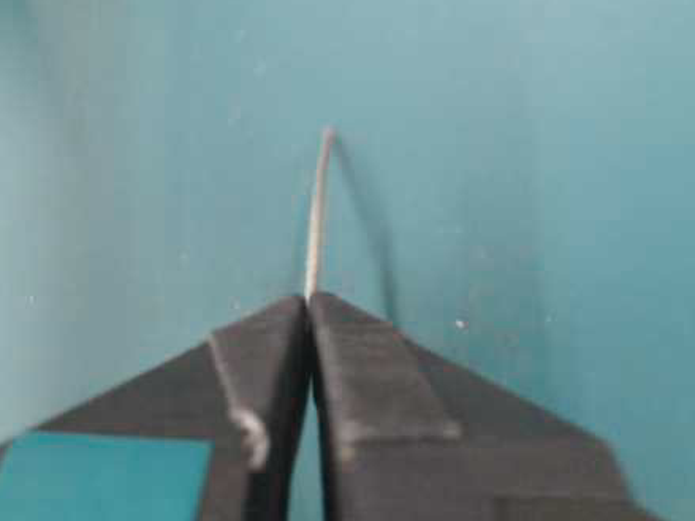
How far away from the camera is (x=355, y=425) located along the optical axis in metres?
0.100

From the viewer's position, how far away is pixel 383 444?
0.093m

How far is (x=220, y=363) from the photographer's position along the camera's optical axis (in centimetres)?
11.6

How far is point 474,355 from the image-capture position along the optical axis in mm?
196

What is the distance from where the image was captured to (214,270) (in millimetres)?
199

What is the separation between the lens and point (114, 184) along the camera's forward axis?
20.2cm

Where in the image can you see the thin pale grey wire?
(317,216)

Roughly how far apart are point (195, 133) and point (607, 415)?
0.317 ft

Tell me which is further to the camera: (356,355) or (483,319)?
(483,319)

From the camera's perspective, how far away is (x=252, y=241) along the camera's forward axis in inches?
7.90

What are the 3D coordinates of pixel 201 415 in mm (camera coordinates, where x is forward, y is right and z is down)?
(99, -14, 15)

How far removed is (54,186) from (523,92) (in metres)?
0.096

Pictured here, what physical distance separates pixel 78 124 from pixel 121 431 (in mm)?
124

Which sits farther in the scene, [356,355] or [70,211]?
[70,211]

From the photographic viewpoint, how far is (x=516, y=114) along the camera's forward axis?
0.688 ft

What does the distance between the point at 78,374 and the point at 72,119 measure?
0.052 meters

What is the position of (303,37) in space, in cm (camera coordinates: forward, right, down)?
(21.3, -0.9, -4.6)

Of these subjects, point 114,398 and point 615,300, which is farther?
point 615,300
